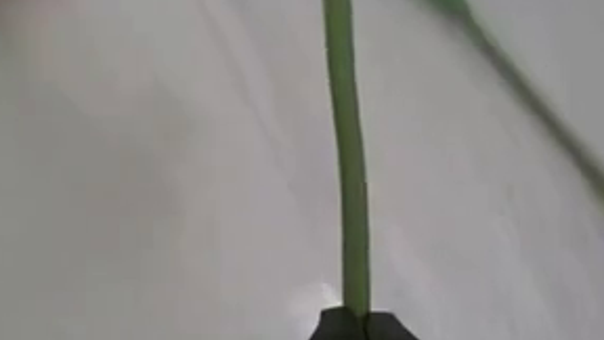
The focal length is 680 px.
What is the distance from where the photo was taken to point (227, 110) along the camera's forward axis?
27.2 cm

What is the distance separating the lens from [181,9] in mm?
291

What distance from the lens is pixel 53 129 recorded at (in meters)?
0.26

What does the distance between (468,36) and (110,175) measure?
0.513ft

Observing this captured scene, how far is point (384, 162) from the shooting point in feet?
0.87

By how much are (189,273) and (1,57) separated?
12.1 centimetres

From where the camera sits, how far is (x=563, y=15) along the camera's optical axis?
0.973 ft

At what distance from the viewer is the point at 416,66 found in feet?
0.93

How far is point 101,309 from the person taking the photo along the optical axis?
0.23 meters

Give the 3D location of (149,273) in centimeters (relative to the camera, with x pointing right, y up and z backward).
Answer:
(-5.4, -3.7, -24.1)

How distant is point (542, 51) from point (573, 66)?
0.01 metres

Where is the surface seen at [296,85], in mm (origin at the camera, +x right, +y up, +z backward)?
(-2, 34, -278)

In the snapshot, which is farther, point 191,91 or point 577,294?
point 191,91

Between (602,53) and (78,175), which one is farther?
(602,53)

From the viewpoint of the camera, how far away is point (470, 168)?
0.27 meters

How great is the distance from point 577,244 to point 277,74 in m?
0.13

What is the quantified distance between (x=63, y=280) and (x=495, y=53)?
0.19 meters

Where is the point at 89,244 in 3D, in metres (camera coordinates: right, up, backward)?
(-0.077, -0.027, -0.245)

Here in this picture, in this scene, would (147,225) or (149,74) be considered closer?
(147,225)

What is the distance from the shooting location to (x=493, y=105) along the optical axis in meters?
0.28

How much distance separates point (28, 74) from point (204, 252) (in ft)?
0.34
